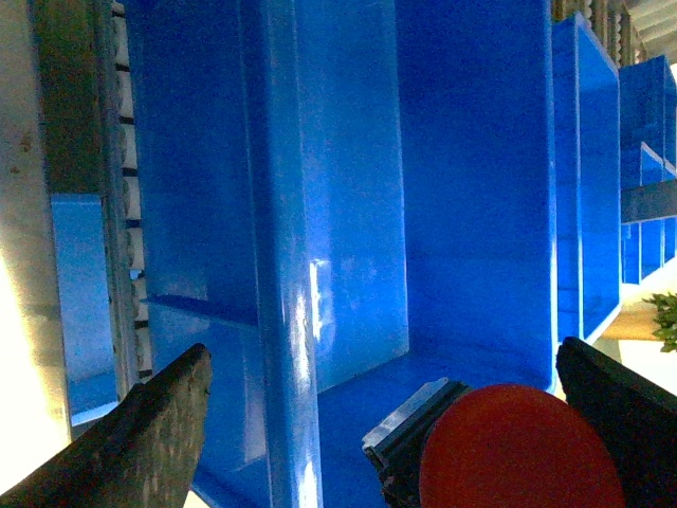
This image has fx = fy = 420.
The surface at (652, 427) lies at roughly 2.7 inches from the camera.
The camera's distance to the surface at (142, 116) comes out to 12.0 inches.
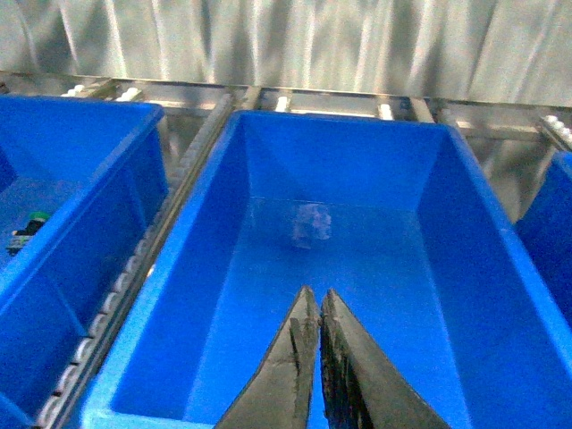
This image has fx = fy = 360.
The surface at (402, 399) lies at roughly 2.5 inches from the camera.
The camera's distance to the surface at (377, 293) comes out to 20.8 inches.
